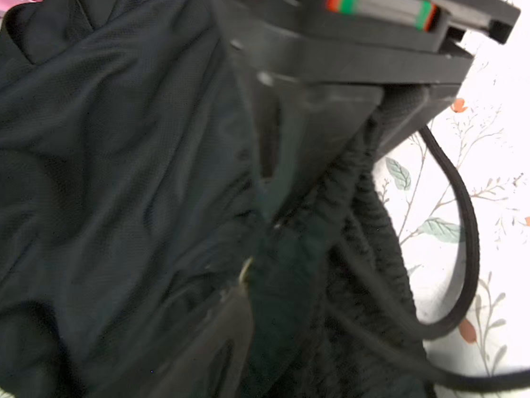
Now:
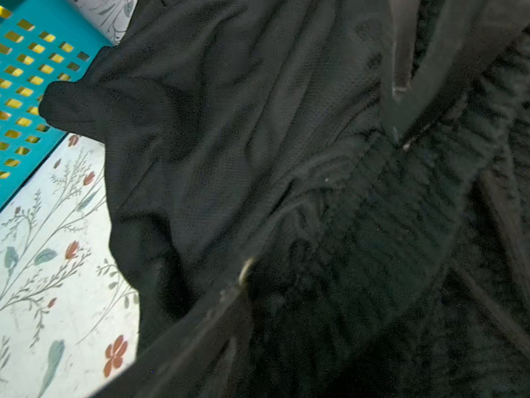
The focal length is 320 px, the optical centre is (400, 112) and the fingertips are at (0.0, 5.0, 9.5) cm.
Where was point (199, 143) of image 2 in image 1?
[87, 217]
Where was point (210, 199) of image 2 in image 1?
[104, 279]
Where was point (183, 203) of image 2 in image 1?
[71, 286]
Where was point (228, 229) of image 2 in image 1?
[128, 307]
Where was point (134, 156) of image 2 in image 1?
out of view
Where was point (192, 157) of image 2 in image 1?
[79, 234]
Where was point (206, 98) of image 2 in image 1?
[93, 165]
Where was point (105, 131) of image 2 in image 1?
out of view
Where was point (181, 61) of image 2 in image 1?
[55, 124]
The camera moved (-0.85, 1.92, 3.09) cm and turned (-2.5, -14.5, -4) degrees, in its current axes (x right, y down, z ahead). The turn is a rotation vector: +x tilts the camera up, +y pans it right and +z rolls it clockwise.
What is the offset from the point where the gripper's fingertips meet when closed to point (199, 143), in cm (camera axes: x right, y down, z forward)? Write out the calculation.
Same point in image 1: (87, 217)
Lens distortion: small, but non-square pixels can throw off triangulation
Depth ≈ 19.4 cm
Right of the camera = (x - centre x) · depth / focal length = (199 - 400) · 19.4 / 320 = -12.2 cm
Down from the camera = (y - centre y) · depth / focal length = (143 - 112) · 19.4 / 320 = 1.9 cm
Offset = (right, down, depth) - fingertips = (-12.2, 1.9, 19.4) - (0.0, 5.0, 9.5) = (-12.2, -3.1, 9.9) cm
If I closed now, would that point be between the fingertips? no
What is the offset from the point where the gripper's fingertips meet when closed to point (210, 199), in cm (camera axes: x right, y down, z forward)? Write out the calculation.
Same point in image 1: (104, 279)
Lens distortion: small, but non-square pixels can throw off triangulation
Depth ≈ 17.7 cm
Right of the camera ≈ -10.5 cm
Down from the camera ≈ 4.5 cm
Offset = (right, down, depth) - fingertips = (-10.5, 4.5, 17.7) - (0.0, 5.0, 9.5) = (-10.5, -0.5, 8.2) cm
If I closed now, would that point be between the fingertips? no
